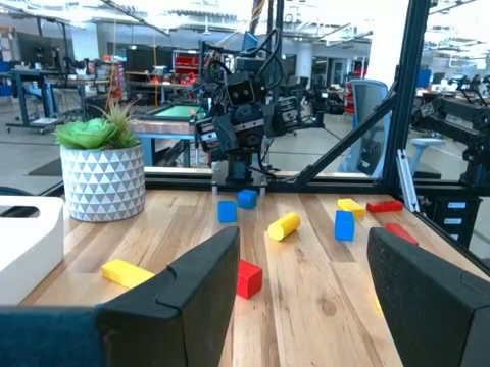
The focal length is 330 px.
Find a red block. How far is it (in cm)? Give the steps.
Position in the image: (249, 280)
Edge pixels: (248, 298), (251, 264)
Size in pixels = √((251 − 248)² + (298 − 264)²) = 34 px
Physical size ≈ 3.9 cm
Distance from the camera = focal length × physical size / size in pixels = 330 × 3.9 / 34 = 37.9 cm
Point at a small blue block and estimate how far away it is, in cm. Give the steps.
Position in the image: (344, 220)
Edge pixels: (345, 211), (345, 240)
Size in pixels = 240 − 211 = 29 px
Physical size ≈ 5.1 cm
Distance from the camera = focal length × physical size / size in pixels = 330 × 5.1 / 29 = 58.0 cm
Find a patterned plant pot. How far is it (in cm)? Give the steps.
Position in the image: (101, 172)
Edge pixels: (102, 151), (103, 222)
Size in pixels = √((103 − 102)² + (222 − 151)²) = 71 px
Physical size ≈ 12.3 cm
Distance from the camera = focal length × physical size / size in pixels = 330 × 12.3 / 71 = 57.2 cm
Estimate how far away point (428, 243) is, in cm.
57.2
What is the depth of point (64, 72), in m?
4.451
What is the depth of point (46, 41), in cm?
450.5
